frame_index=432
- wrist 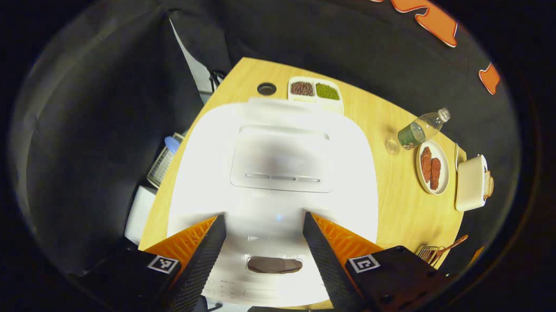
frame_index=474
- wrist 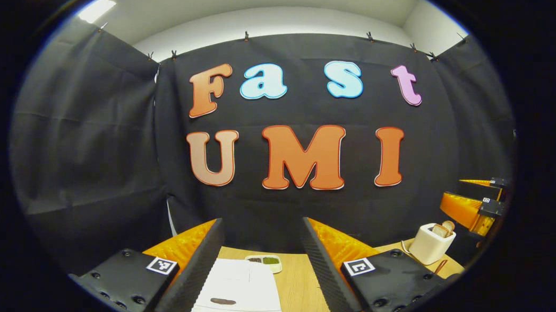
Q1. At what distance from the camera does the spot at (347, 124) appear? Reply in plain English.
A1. It's roughly 59 centimetres from the lens.

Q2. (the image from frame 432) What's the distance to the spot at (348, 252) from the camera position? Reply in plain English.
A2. That's 9 centimetres.

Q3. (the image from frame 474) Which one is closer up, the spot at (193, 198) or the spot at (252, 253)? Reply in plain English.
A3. Looks like the spot at (252, 253).

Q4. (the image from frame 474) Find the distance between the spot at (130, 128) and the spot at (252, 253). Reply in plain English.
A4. They're about 94 centimetres apart.

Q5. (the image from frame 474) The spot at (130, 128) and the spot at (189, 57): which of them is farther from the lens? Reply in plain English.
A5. The spot at (189, 57).

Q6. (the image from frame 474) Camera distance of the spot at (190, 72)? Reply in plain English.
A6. It's roughly 75 centimetres from the lens.

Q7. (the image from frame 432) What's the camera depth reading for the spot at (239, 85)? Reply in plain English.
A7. 49 centimetres, roughly.

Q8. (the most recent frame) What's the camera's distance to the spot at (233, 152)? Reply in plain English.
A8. Roughly 70 centimetres from the viewpoint.

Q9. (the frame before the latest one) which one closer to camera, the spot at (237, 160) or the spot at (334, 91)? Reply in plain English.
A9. That would be the spot at (237, 160).

